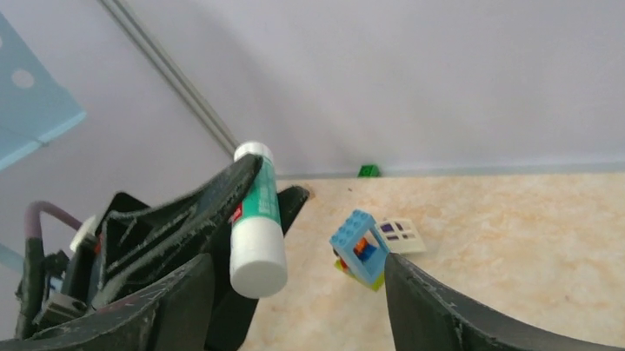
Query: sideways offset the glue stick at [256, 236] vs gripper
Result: From here, 0.015 meters left.
